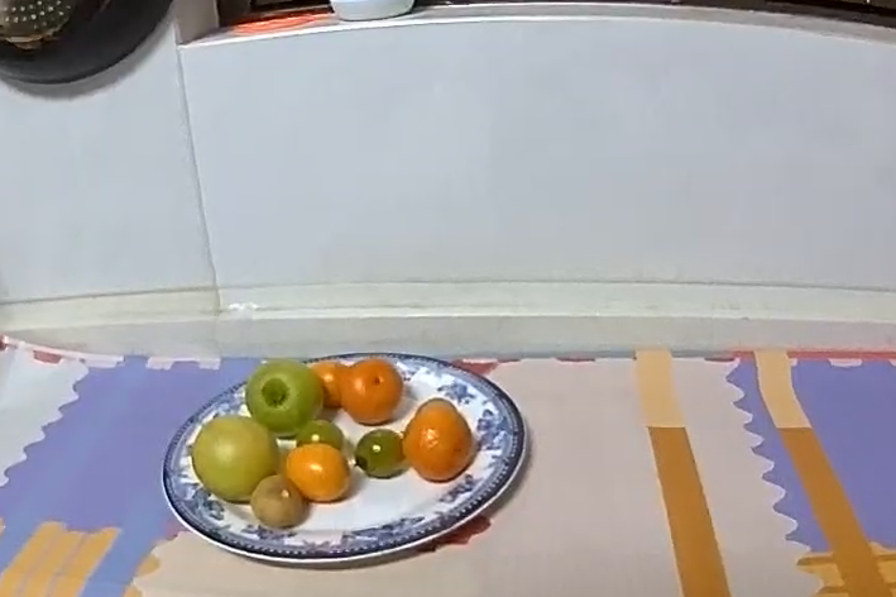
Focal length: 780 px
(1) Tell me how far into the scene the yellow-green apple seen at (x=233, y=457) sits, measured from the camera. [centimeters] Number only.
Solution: 42.0
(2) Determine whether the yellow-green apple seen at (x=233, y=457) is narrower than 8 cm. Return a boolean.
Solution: true
